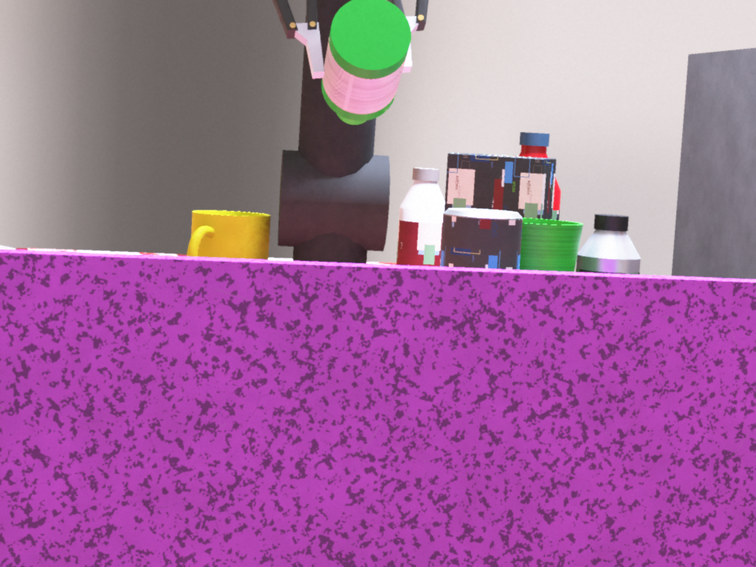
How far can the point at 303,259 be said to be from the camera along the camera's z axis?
147.9 cm

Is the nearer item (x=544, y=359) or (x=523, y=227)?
(x=544, y=359)

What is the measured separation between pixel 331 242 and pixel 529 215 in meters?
0.19

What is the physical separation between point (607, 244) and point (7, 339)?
66.0cm

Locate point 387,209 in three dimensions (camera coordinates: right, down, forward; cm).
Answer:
(0.9, -7.1, 145.9)

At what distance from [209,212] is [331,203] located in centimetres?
16.0

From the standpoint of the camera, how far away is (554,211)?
5.094ft

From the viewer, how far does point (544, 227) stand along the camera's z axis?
4.240ft

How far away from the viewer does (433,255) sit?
1.69 m

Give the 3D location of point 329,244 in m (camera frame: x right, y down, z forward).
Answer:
(-0.046, -0.038, 1.469)

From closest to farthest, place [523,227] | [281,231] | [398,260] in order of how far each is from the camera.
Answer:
1. [523,227]
2. [281,231]
3. [398,260]

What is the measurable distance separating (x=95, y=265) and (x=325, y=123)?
63.6cm

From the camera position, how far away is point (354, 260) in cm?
148.0

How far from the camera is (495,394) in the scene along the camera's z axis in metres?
0.89

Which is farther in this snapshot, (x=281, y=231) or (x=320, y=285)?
(x=281, y=231)

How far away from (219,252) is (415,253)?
0.28 metres

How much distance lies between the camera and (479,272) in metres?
0.88

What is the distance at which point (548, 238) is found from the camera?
1.30 m

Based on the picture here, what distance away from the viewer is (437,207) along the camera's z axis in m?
1.69

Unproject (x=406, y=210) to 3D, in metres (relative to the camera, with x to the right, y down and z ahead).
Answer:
(0.031, -0.080, 1.692)

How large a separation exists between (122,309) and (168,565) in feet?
0.48

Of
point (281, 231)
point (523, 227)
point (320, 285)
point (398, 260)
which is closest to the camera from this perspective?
point (320, 285)

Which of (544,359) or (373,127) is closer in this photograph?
(544,359)
